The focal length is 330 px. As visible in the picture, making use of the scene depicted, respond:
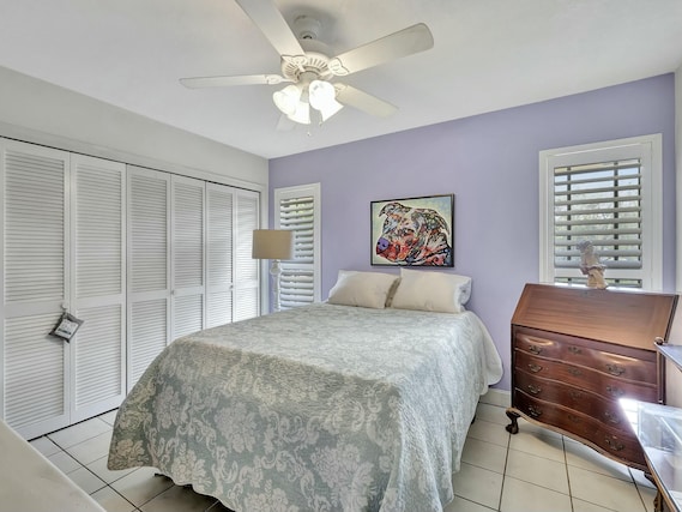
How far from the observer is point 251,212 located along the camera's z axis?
3974 millimetres

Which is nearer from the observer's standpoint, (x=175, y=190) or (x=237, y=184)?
(x=175, y=190)

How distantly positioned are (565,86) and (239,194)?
315 centimetres

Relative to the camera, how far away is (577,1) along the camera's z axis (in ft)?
5.16

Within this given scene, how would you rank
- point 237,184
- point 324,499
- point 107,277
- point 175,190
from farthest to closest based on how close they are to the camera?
point 237,184 → point 175,190 → point 107,277 → point 324,499

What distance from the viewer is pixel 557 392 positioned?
6.65ft

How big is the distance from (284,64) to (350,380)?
1.51 metres

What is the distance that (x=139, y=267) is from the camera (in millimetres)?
2877

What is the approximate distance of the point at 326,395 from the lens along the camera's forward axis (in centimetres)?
133

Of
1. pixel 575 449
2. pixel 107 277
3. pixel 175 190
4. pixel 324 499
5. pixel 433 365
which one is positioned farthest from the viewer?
pixel 175 190

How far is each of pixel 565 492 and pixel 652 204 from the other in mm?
1900

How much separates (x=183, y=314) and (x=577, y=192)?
139 inches

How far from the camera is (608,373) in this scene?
1800 mm

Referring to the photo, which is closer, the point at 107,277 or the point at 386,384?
the point at 386,384

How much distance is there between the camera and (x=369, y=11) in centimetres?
162

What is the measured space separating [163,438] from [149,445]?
0.15 metres

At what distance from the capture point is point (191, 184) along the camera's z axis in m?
3.28

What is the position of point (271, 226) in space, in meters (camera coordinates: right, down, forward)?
(-0.88, -0.37, 4.14)

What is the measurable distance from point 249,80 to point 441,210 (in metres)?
1.98

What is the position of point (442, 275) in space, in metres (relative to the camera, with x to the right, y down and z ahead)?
(0.87, 0.16, 2.84)

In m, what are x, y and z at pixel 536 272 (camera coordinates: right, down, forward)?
(1.54, 0.13, 2.64)

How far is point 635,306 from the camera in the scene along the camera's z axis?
181 cm

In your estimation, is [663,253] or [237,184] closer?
[663,253]
